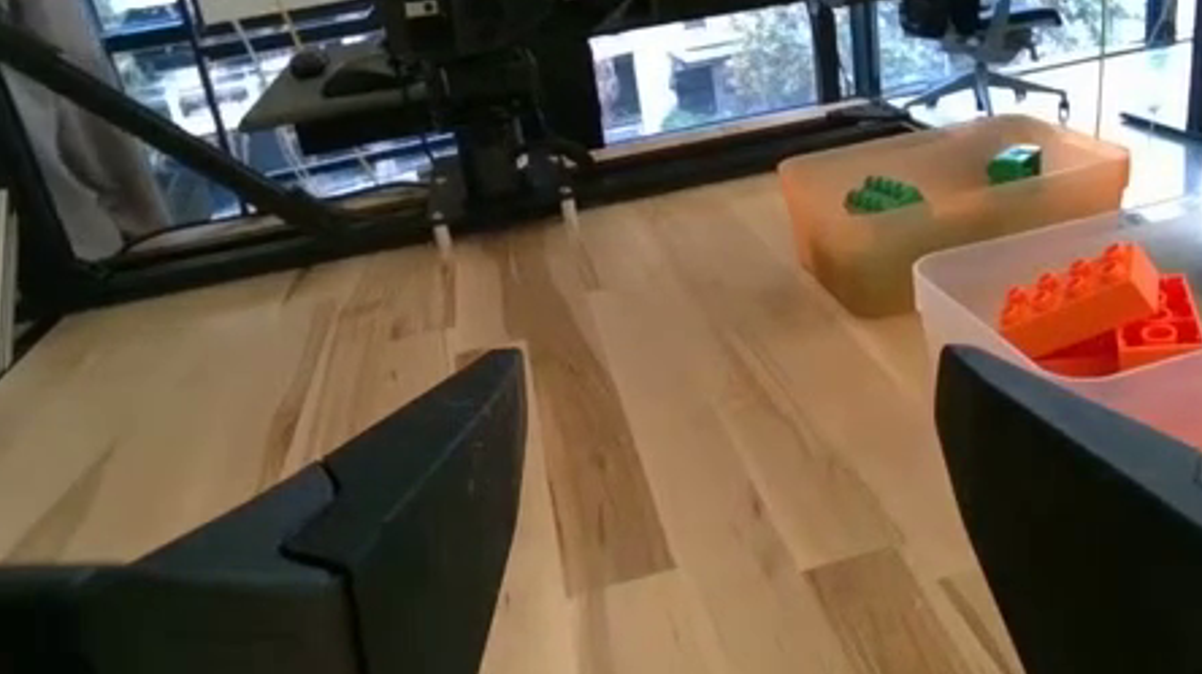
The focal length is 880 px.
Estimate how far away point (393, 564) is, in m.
0.066
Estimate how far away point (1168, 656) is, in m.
0.065
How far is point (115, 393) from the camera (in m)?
0.552
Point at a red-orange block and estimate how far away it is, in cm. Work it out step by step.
Location: (1162, 337)
Edge pixels: (1118, 331), (1194, 310)
Apparent span = √((1194 - 1118)² + (331 - 310)²) = 79 px
Physical span ≈ 3.2 cm
Depth = focal length × physical span / apparent span = 880 × 3.2 / 79 = 35.6 cm
